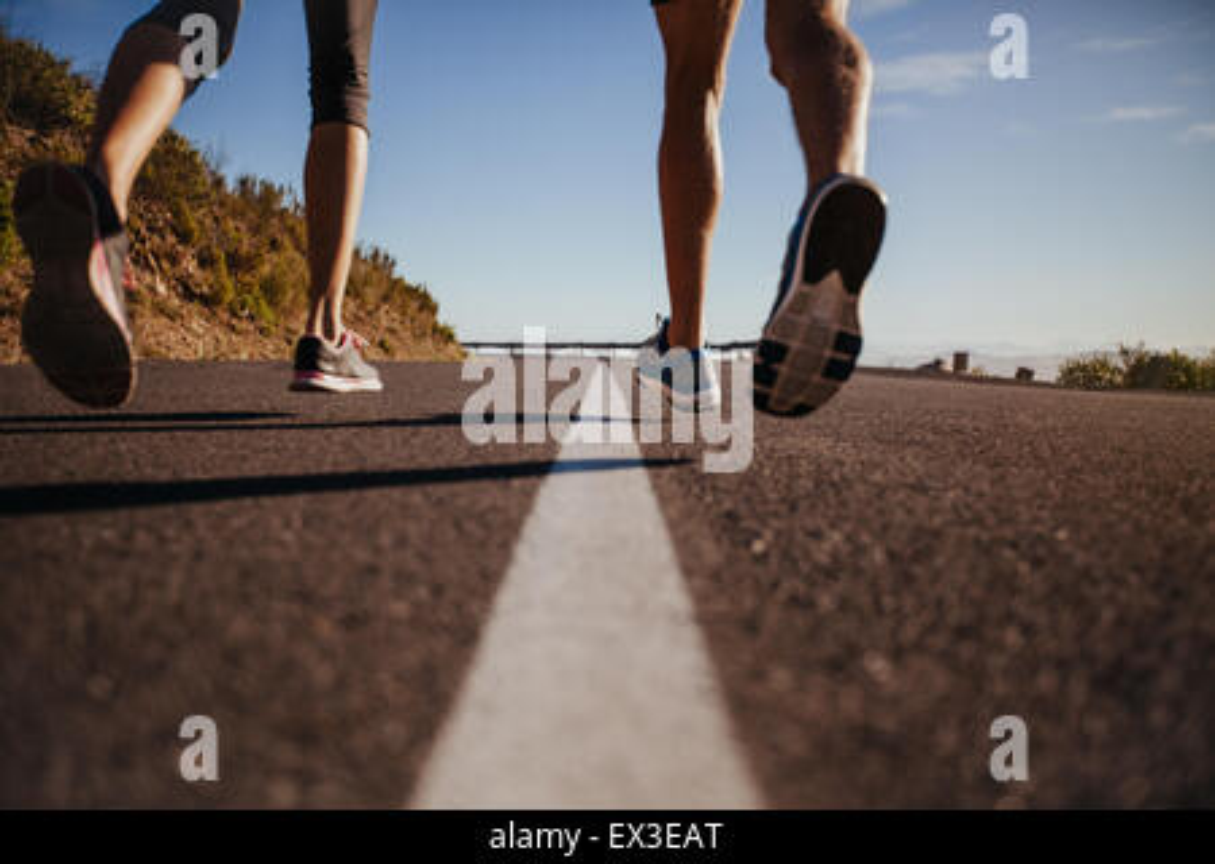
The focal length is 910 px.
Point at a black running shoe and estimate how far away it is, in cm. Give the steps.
Position in the image: (76, 284)
Opposite edges: (55, 166), (95, 406)
Apparent span = √((95 - 55)² + (406 - 166)²) = 243 px
Actual span ≈ 26.0 cm
Depth = focal length · actual span / apparent span = 910 · 26.0 / 243 = 97.4 cm
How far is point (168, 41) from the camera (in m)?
1.133
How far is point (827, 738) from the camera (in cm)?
45.0
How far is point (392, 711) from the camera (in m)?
0.456
